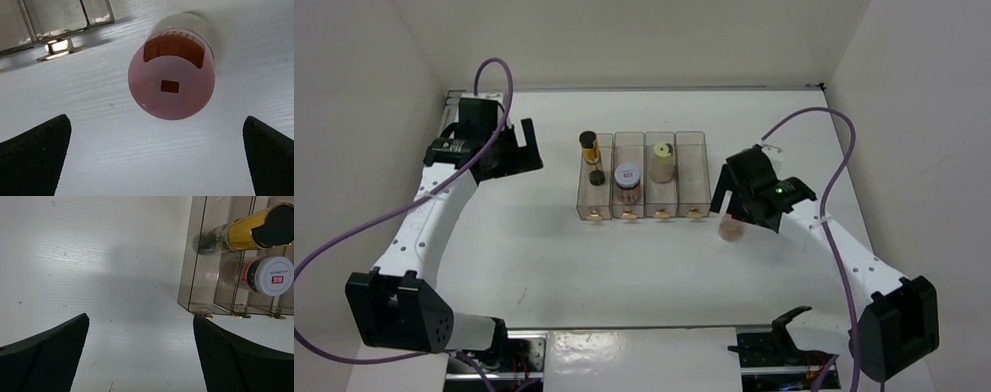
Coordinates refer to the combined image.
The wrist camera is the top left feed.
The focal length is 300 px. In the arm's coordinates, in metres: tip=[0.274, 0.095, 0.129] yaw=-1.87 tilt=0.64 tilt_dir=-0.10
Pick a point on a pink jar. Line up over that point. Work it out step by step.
Pink jar: pixel (170, 77)
Where the gripper would land: (160, 113)
Error right in the picture ≈ 0.006 m
Error up in the picture ≈ 0.022 m
Picture right, in the arm's axes = (cos(yaw), sin(yaw)) = (cos(-1.87), sin(-1.87)) = (-0.295, -0.956)
Picture up, in the arm's axes = (-sin(yaw), cos(yaw)) = (0.956, -0.295)
Move = error right × picture right + error up × picture up = 0.006 × (-0.295, -0.956) + 0.022 × (0.956, -0.295) = (0.019, -0.012) m
Target = tip + move = (0.274, 0.095) + (0.019, -0.012) = (0.293, 0.083) m
Distance to move = √(0.019² + (-0.012)²) = 0.022 m
Already lined up (within 0.02 m)? 0.022 ≥ 0.02, so no
